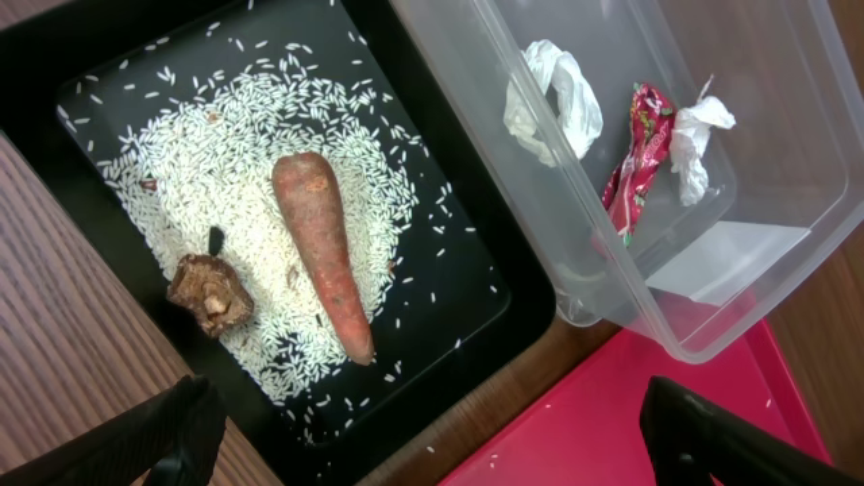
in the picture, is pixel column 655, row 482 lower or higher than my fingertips Lower
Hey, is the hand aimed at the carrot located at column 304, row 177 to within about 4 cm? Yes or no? No
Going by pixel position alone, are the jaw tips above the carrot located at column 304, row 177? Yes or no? No
